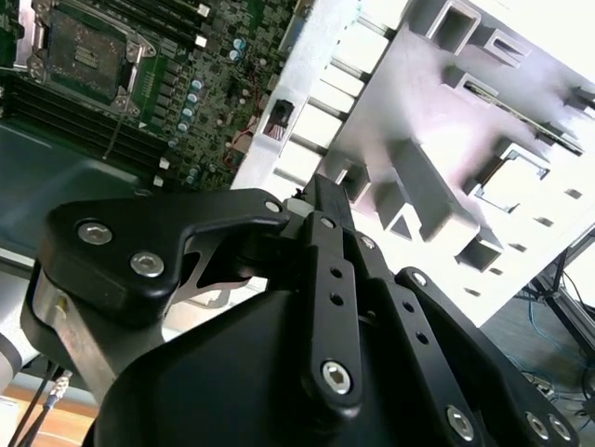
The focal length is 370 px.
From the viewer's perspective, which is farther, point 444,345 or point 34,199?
point 34,199

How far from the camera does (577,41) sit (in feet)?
1.004

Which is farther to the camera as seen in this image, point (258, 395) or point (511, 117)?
point (511, 117)

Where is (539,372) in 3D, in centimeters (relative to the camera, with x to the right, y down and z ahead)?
(122.6, 75.5, 183.3)

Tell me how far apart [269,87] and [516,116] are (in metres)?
0.230

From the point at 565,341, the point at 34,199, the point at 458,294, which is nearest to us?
the point at 34,199

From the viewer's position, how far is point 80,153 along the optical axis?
351 millimetres

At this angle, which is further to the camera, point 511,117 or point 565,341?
point 565,341

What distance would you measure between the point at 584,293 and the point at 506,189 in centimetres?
140.2

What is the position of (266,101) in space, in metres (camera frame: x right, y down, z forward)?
(-0.025, -0.100, 0.307)

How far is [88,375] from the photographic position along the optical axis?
0.225ft

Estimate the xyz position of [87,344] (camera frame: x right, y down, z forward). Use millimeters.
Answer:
(-38, 23, 68)

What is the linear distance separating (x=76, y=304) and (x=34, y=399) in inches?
21.21

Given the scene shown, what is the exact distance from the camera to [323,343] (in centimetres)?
6.9

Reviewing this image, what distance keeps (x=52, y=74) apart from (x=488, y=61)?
1.225 ft

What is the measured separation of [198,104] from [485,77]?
0.833ft

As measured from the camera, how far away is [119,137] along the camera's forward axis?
1.117ft

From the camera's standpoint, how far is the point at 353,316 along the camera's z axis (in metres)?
0.080

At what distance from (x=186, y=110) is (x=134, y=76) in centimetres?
5.0

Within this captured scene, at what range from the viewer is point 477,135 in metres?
0.350

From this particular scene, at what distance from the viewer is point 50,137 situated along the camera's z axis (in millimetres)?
342

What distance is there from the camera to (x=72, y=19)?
28.8 centimetres

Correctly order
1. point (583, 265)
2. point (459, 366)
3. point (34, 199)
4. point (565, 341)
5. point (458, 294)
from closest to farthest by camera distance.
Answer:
point (459, 366) < point (34, 199) < point (458, 294) < point (583, 265) < point (565, 341)
